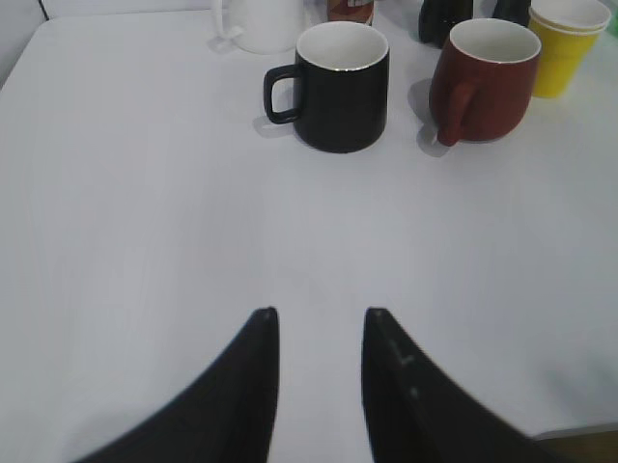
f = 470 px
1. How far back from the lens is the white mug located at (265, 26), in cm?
53.8 cm
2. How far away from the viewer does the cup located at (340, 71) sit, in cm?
38.0 cm
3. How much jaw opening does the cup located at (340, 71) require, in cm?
10.7 cm
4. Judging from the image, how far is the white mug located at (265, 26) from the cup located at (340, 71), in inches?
7.9 in
